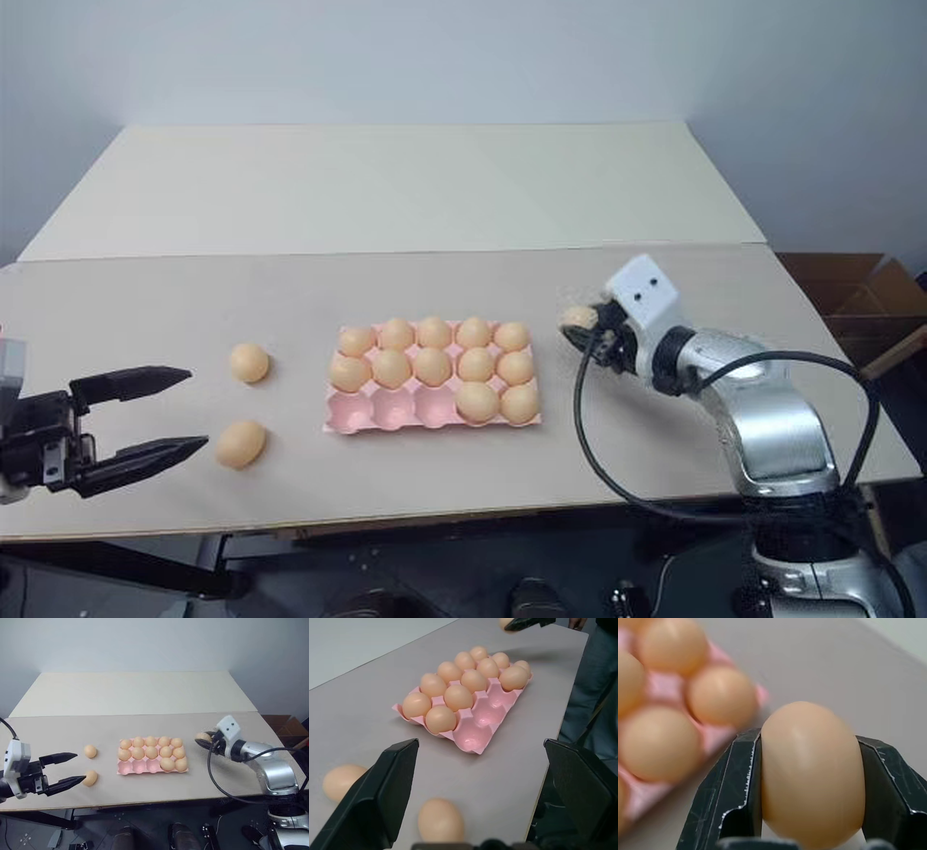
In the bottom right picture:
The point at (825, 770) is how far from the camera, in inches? 2.9 in
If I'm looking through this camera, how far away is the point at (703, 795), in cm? 6.4 cm
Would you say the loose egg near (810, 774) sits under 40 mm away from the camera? no
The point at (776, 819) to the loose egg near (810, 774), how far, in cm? 1.7 cm
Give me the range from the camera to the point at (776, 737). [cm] 8.2 cm
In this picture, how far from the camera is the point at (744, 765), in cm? 6.9 cm
